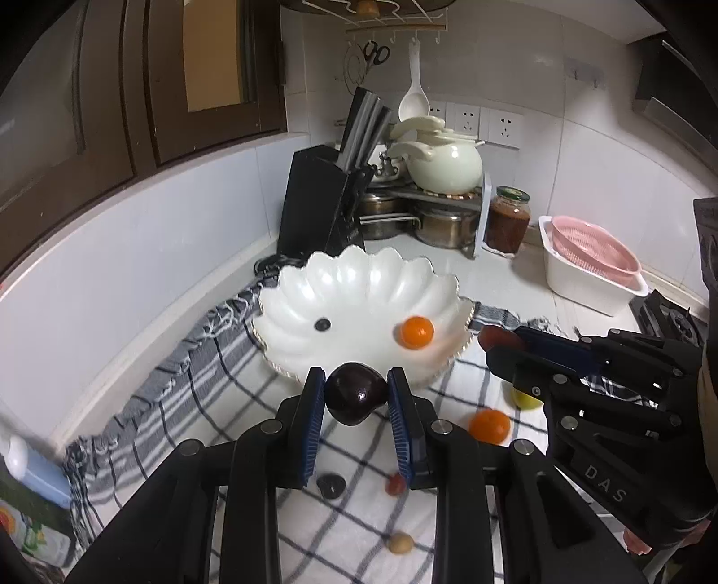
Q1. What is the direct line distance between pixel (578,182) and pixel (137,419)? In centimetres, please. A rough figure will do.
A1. 100 cm.

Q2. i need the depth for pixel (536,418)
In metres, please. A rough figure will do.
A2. 0.27 m.

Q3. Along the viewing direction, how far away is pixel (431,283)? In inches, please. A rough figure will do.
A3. 16 in.

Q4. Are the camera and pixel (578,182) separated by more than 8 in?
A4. Yes.

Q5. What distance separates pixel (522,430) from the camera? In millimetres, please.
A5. 262 mm.

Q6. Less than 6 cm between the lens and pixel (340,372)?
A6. No.

